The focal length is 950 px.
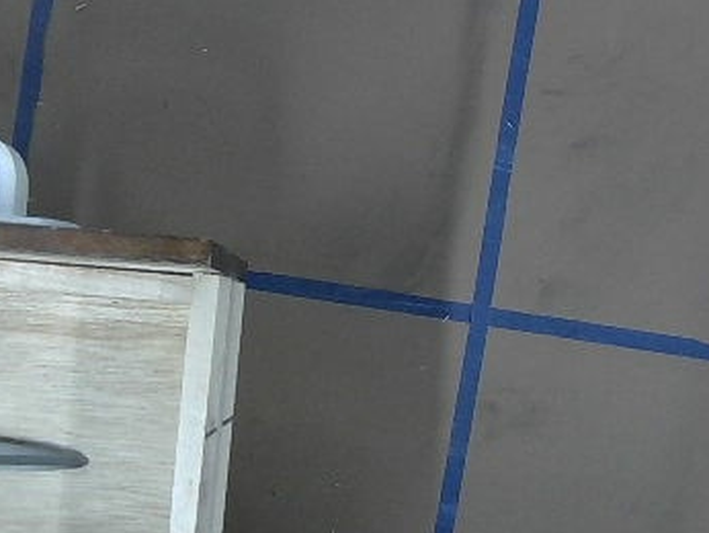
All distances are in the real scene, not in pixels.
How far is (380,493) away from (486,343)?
96mm

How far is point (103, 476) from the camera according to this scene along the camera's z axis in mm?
374

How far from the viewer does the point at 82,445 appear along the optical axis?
37.5 cm

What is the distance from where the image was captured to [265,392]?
0.49m

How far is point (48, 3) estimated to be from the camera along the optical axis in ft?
1.63

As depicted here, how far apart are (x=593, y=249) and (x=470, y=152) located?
81mm

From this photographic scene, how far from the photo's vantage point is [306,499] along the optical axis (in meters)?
0.49

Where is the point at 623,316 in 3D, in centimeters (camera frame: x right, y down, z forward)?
(14.0, 2.6, 48.6)

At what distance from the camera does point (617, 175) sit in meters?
0.48

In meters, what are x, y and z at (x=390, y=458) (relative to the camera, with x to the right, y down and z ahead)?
(0.019, 0.100, 0.493)

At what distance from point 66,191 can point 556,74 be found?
0.26m

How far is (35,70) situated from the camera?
0.50 metres

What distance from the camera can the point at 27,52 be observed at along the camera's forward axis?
1.629ft

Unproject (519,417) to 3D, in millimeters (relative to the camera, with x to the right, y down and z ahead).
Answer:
(86, 79, 489)

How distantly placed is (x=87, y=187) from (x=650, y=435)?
0.32 m

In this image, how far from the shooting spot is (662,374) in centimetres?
48.5

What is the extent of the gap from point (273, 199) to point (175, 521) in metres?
0.21

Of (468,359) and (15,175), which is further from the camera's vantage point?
(468,359)

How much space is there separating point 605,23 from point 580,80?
0.03 metres

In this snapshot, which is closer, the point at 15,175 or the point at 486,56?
the point at 15,175

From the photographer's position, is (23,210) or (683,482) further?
(683,482)
